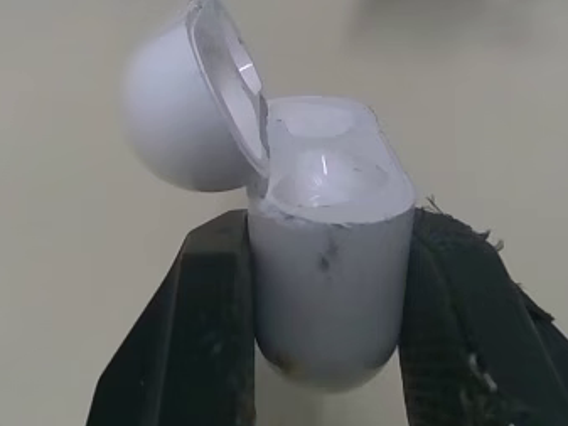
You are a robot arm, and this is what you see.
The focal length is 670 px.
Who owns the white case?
Can't tell from the photo.
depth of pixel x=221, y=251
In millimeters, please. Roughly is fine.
79
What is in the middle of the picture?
An open white earbud case
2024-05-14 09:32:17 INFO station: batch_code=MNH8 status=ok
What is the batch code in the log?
MNH8
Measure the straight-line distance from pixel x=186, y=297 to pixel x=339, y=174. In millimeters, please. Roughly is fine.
24
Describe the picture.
A scuffed white earbud case with its lid open is held between two dark gripper fingers over a plain, pale surface.
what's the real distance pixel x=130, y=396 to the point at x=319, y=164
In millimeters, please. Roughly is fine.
34
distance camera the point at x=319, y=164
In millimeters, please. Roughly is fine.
81
